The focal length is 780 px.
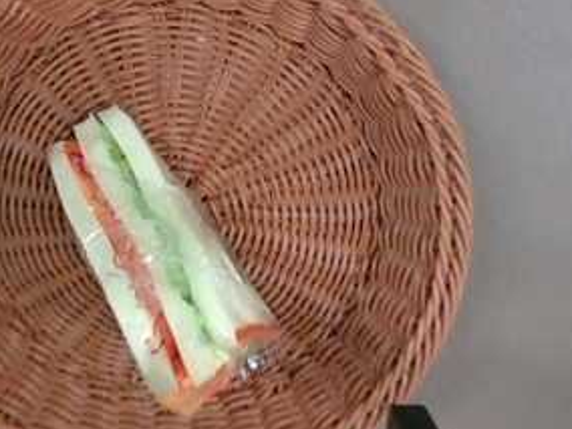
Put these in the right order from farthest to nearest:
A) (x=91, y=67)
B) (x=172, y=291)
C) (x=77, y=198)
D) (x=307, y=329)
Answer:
(x=307, y=329), (x=91, y=67), (x=77, y=198), (x=172, y=291)

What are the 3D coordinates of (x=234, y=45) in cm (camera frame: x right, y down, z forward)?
(-2.6, -8.7, 39.4)

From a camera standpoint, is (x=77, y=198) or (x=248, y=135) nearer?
(x=77, y=198)

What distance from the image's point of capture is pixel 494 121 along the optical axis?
0.422m

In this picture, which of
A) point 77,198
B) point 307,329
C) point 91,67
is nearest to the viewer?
point 77,198

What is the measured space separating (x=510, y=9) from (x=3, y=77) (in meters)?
0.264

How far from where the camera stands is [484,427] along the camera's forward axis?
1.548 ft

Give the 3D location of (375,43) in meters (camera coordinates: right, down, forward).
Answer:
(0.040, -0.077, 0.349)

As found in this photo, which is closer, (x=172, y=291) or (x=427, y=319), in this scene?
(x=172, y=291)

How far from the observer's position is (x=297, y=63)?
39.7 centimetres

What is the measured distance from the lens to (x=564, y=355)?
1.510 ft

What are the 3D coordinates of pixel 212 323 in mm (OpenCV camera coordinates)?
(-31, 45, 325)

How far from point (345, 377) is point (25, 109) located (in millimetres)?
220

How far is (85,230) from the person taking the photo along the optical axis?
1.178ft

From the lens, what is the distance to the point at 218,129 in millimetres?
398

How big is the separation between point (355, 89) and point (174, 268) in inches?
5.22

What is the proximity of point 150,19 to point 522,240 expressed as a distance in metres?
0.234

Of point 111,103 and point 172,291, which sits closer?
point 172,291

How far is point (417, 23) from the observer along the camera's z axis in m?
0.406

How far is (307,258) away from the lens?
0.422m

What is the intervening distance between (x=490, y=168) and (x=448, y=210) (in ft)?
0.232

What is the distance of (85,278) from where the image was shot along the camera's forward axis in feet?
1.392

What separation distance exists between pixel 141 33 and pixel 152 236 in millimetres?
111
